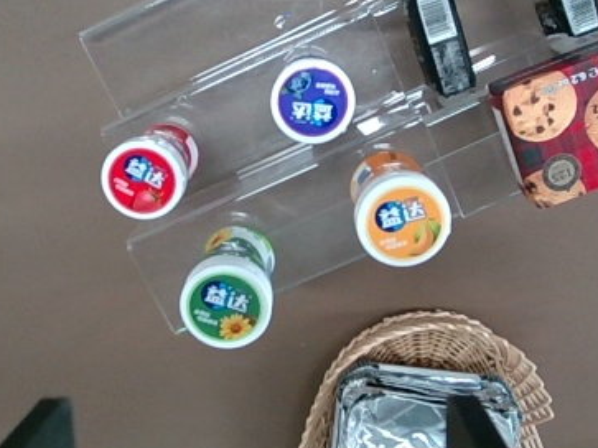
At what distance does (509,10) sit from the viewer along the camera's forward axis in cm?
54.3

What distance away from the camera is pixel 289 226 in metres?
0.53

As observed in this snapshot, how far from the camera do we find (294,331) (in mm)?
631

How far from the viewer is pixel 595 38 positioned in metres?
0.42

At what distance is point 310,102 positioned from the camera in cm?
39.1

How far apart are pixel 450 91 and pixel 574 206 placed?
22.1 cm

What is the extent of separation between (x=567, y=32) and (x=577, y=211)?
21.4 cm

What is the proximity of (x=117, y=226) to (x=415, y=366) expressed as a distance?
0.30 m

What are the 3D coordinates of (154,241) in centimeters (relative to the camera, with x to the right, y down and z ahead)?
(-11.6, 1.4, 52.9)

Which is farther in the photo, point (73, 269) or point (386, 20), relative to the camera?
point (73, 269)

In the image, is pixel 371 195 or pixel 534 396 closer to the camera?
pixel 371 195

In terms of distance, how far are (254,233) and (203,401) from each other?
0.777 feet

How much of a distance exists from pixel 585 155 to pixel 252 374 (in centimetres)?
37.8

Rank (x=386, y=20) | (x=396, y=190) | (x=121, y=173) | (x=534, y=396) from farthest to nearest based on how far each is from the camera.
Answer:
(x=534, y=396)
(x=386, y=20)
(x=121, y=173)
(x=396, y=190)

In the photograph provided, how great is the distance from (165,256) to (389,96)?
0.764 ft

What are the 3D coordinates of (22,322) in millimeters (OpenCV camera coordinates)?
(-263, 92, 636)

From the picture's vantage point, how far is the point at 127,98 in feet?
1.86

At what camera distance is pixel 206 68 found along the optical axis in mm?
556

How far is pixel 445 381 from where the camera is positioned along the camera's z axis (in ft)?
1.90

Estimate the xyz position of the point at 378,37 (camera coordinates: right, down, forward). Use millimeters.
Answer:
(68, -160, 548)

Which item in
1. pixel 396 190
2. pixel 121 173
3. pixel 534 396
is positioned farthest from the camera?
pixel 534 396

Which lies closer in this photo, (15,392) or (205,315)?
(205,315)

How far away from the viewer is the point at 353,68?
1.822 ft
